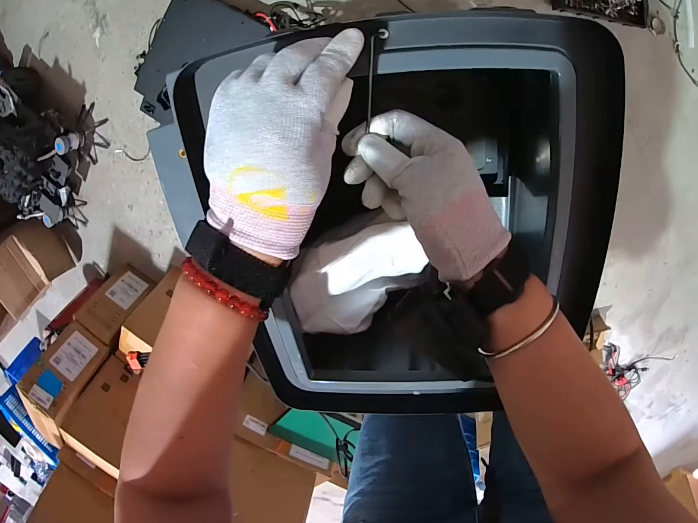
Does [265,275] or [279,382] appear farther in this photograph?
[279,382]

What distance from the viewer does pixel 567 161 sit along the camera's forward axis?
0.24m

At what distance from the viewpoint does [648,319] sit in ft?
3.01

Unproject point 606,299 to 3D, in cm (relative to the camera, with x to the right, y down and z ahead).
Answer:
(79.9, 11.9, 92.5)

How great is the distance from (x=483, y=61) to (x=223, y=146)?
17.9cm

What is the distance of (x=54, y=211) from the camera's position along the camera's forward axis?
0.96m

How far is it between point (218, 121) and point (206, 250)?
73 millimetres

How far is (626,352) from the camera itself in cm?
102.6

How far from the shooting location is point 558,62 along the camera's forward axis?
19.7 centimetres

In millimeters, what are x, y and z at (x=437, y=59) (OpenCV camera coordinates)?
(60, -139, 218)

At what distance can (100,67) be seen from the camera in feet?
2.64

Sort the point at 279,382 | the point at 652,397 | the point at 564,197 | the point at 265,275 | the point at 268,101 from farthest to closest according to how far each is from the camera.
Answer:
the point at 652,397 → the point at 279,382 → the point at 564,197 → the point at 265,275 → the point at 268,101

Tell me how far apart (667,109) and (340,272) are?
905 mm

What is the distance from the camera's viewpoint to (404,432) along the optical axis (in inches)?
18.72

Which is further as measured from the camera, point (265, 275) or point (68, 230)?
point (68, 230)

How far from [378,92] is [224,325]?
0.36 metres

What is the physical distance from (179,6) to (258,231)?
2.653 ft

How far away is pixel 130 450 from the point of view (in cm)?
19.4

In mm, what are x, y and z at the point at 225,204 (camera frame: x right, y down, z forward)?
(-69, -31, 194)

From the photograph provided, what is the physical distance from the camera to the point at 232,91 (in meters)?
0.18

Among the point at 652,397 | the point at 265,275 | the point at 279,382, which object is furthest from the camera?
the point at 652,397

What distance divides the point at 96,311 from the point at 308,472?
2.711 ft
